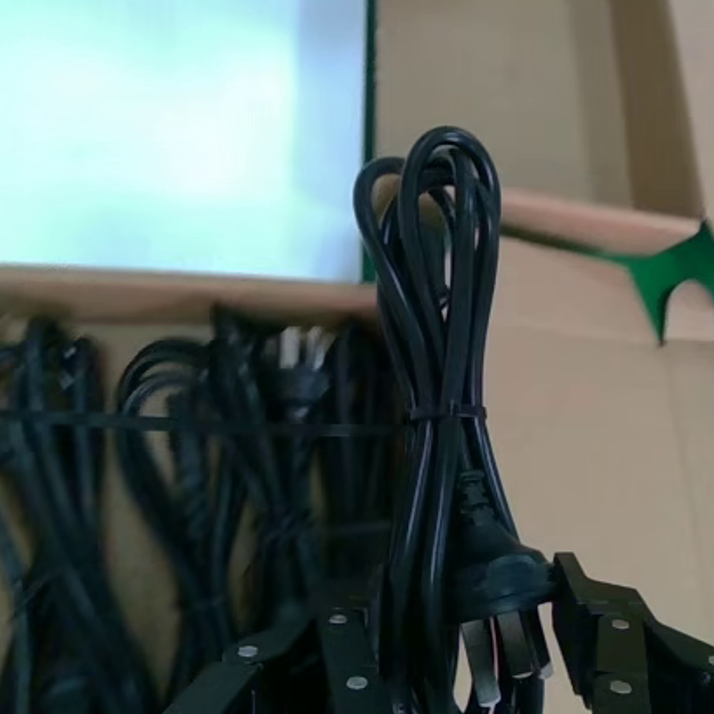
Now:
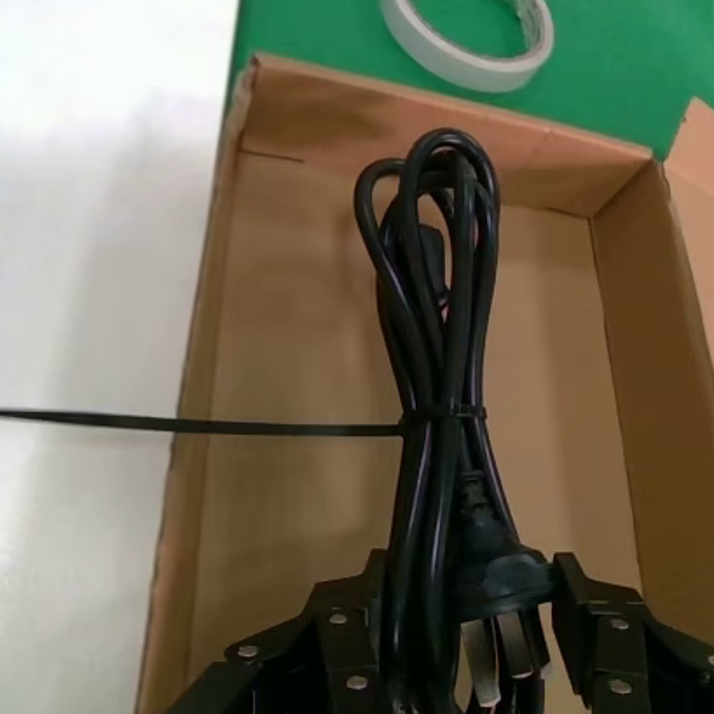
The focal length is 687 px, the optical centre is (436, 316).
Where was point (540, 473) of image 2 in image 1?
[568, 99]
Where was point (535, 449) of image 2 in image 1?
[565, 86]
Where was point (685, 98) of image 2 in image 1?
out of view
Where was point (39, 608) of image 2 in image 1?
[308, 119]
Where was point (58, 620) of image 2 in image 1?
[318, 125]
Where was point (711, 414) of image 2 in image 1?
[671, 50]
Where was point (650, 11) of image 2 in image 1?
out of view
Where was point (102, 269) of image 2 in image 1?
out of view
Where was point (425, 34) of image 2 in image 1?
out of view
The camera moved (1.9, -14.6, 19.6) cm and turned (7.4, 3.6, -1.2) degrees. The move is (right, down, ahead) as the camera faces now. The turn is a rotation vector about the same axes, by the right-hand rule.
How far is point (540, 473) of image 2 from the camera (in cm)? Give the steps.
In image 1: (568, 99)
Lens distortion: small
Without the rotation = (568, 99) rotated by (-7.4, -3.6, 1.2) degrees = (524, 197)
Parallax in y = 197 - 473 = -276 px
Pixels from centre = 197 - 316 = -119 px
Depth = (focal length * move down - pixels from centre * move ahead) / parallax = (687 * (-14.6) - (-119) * 19.6) / (-276) = (-10030.2 - (-2332.4)) / (-276) = -7697.8 / (-276) = 27.9 cm
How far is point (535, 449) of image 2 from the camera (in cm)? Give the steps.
In image 1: (565, 86)
Lens distortion: small
Without the rotation = (565, 86) rotated by (-7.4, -3.6, 1.2) degrees = (521, 185)
Parallax in y = 185 - 449 = -264 px
Pixels from centre = 185 - 316 = -131 px
Depth = (focal length * move down - pixels from centre * move ahead) / parallax = (687 * (-14.6) - (-131) * 19.6) / (-264) = (-10030.2 - (-2567.6)) / (-264) = -7462.6 / (-264) = 28.3 cm
